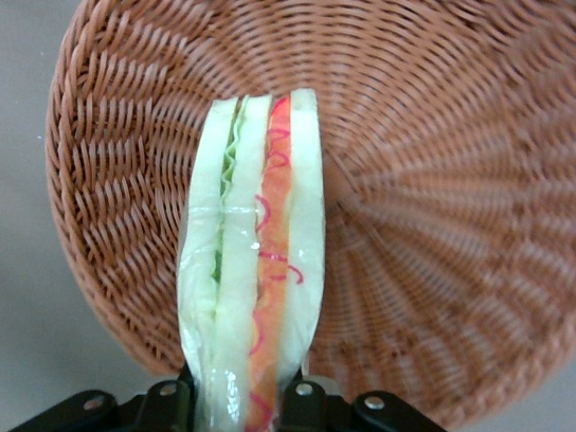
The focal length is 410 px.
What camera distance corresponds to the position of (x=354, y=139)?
0.231m

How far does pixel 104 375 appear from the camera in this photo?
0.309 meters

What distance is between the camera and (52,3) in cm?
24.9

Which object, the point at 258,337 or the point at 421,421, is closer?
the point at 421,421

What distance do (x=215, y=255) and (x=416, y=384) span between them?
0.162 m

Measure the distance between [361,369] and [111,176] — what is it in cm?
19.1

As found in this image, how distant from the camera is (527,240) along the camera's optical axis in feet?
0.740

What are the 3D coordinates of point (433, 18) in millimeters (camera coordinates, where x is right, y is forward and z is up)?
(75, 215, 102)

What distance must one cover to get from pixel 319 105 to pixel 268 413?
0.162 metres

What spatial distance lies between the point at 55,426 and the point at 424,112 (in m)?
0.210

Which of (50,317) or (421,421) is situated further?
(50,317)

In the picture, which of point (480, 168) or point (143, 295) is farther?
point (143, 295)

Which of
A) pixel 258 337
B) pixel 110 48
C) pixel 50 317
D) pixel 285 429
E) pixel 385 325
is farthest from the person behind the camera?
pixel 50 317

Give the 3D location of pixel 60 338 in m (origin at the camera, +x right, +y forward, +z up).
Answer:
(-0.174, 0.307, -0.094)

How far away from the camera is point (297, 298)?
135 millimetres

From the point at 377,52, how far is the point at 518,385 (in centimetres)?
18.7

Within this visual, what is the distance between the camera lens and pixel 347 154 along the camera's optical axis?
0.766 feet

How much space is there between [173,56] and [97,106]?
5.0 centimetres

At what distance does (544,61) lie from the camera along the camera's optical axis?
195 mm

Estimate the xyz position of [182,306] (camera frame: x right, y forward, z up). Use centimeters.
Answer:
(-3.5, 13.4, -3.0)

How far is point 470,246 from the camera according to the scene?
23.6 centimetres

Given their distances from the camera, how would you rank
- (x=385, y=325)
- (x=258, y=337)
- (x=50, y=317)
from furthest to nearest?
(x=50, y=317), (x=385, y=325), (x=258, y=337)

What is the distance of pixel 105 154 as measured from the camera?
0.232 metres
